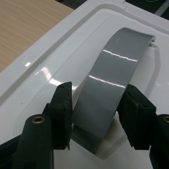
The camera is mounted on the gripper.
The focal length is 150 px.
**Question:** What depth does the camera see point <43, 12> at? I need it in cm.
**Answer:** Around 37.4 centimetres

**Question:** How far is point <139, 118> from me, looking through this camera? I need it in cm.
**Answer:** Around 7.8 centimetres

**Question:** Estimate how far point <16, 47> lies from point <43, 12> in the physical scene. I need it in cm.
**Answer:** Around 12.8 centimetres

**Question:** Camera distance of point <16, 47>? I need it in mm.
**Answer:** Around 307 millimetres

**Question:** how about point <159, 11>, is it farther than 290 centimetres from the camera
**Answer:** No

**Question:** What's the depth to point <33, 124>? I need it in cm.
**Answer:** Around 6.8 centimetres

